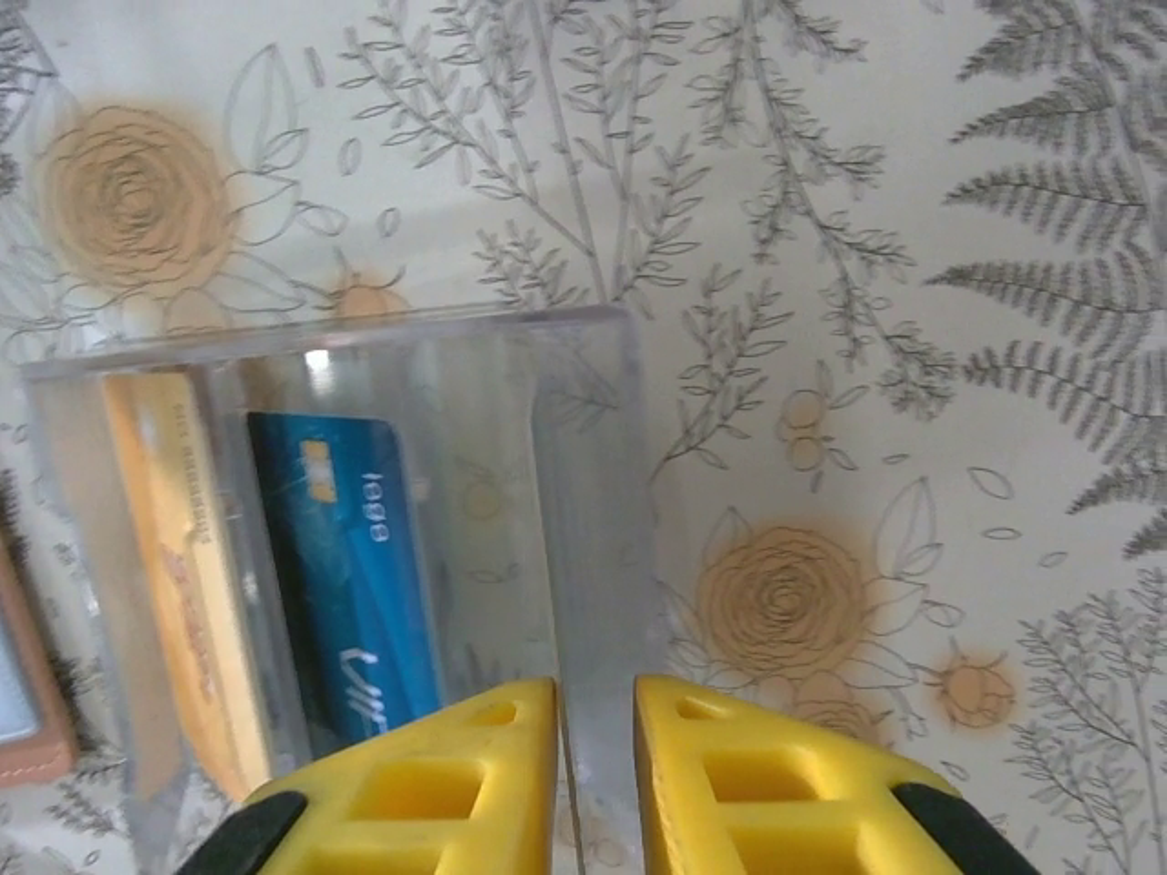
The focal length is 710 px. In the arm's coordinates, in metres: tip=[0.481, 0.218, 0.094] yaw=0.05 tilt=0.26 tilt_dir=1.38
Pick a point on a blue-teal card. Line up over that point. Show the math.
Blue-teal card: at (356, 566)
Spot straight below the gripper: (572, 534)
Error right in the picture ~ -0.039 m
Error up in the picture ~ 0.009 m (as if seen from straight overhead; perspective puts the point's pixel below the landing spot)
Picture right, in the arm's axes = (cos(yaw), sin(yaw)) = (cos(0.05), sin(0.05)) = (0.999, 0.050)
Picture up, in the arm's axes = (-sin(yaw), cos(yaw)) = (-0.050, 0.999)
Move = error right * picture right + error up * picture up = -0.039 * (0.999, 0.050) + 0.009 * (-0.050, 0.999) = (-0.039, 0.007) m
New position = tip + move = (0.481, 0.218) + (-0.039, 0.007) = (0.442, 0.225) m
Distance to move = sqrt((-0.039)**2 + 0.007**2) = 0.040 m
Lined up before moving (within 0.02 m)? 0.040 >= 0.02, so no
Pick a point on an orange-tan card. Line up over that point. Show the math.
Orange-tan card: at (174, 566)
Spot straight below the gripper: (572, 534)
Error right in the picture ~ -0.077 m
Error up in the picture ~ 0.005 m (as if seen from straight overhead; perspective puts the point's pixel below the landing spot)
Picture right, in the arm's axes = (cos(yaw), sin(yaw)) = (cos(0.05), sin(0.05)) = (0.999, 0.050)
Picture up, in the arm's axes = (-sin(yaw), cos(yaw)) = (-0.050, 0.999)
Move = error right * picture right + error up * picture up = -0.077 * (0.999, 0.050) + 0.005 * (-0.050, 0.999) = (-0.077, 0.001) m
New position = tip + move = (0.481, 0.218) + (-0.077, 0.001) = (0.404, 0.219) m
Distance to move = sqrt((-0.077)**2 + 0.001**2) = 0.077 m
Lined up before moving (within 0.02 m)? 0.077 >= 0.02, so no
